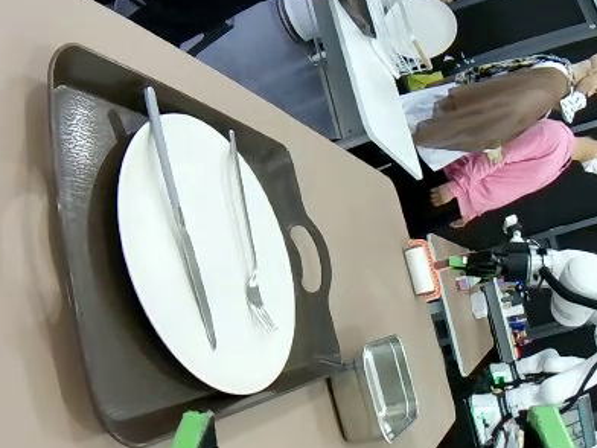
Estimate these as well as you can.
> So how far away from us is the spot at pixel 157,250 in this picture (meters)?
~0.43m
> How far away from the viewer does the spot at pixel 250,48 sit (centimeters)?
~272cm
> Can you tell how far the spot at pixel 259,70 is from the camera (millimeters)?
~2741mm
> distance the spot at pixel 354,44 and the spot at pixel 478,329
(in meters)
~1.67m
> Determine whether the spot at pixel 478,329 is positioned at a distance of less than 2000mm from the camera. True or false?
false
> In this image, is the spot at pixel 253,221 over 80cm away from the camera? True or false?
false
